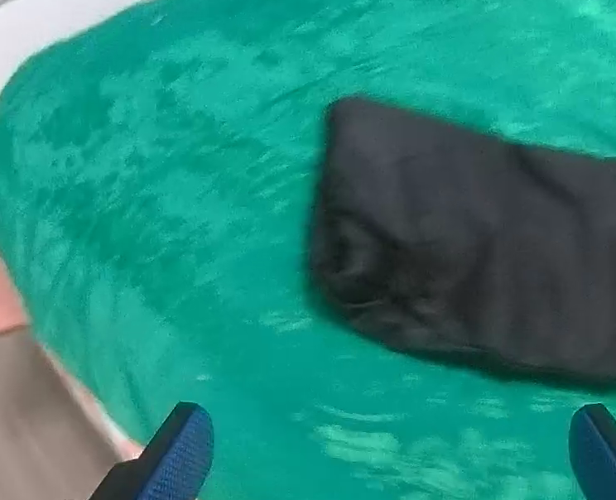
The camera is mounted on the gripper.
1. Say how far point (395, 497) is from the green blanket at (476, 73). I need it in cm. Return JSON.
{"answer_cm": 30.2}
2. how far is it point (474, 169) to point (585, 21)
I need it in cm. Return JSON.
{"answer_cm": 34.9}
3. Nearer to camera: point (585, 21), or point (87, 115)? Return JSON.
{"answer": "point (87, 115)"}
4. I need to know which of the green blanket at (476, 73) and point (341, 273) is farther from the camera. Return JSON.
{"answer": "green blanket at (476, 73)"}
